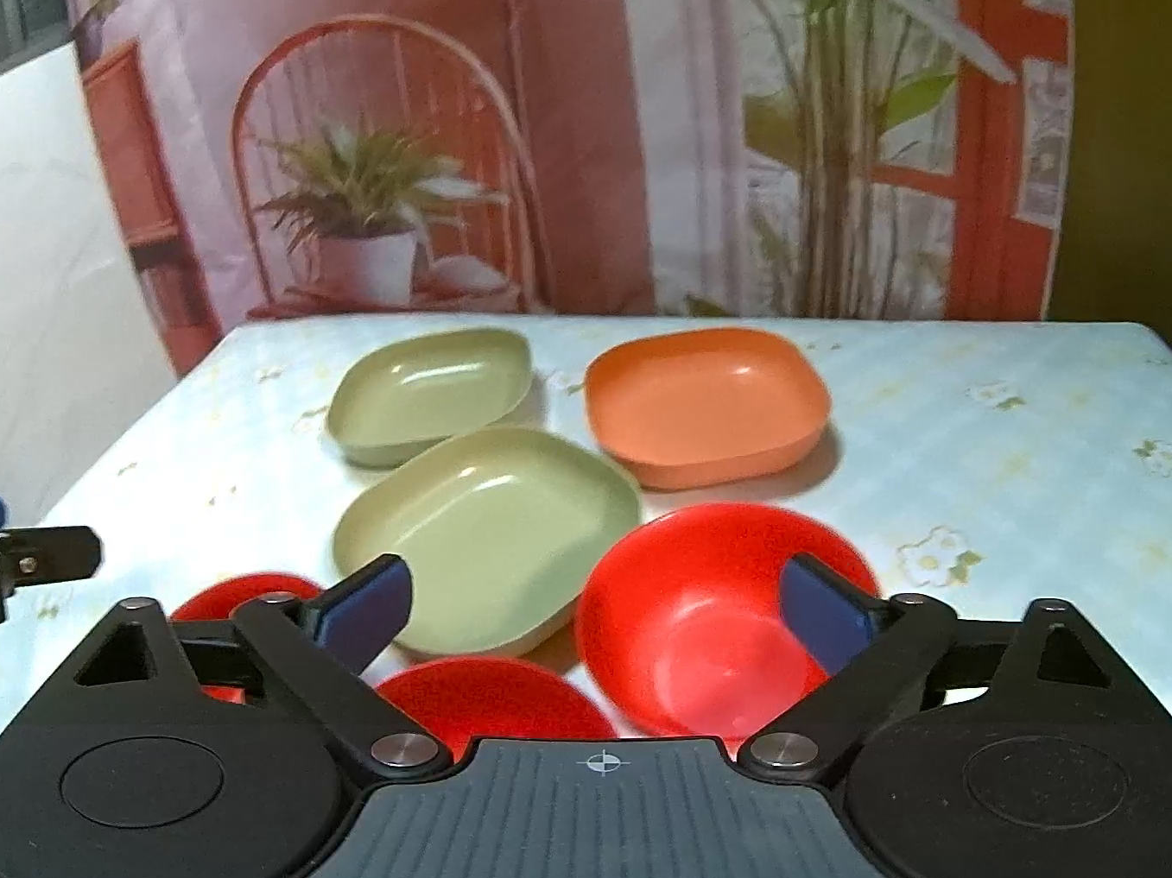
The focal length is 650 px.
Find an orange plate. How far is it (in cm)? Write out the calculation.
Pixel: (700, 407)
Opposite edges: (590, 425), (825, 387)
Size in pixels = √((825 − 590)² + (425 − 387)²) = 238 px
Actual size ≈ 15.0 cm
Depth = focal length × actual size / size in pixels = 650 × 15.0 / 238 = 41.0 cm
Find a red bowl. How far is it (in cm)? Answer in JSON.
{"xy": [686, 641], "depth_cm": 27.1}
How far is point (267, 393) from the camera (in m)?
0.534
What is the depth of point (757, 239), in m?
0.579
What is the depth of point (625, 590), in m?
0.264
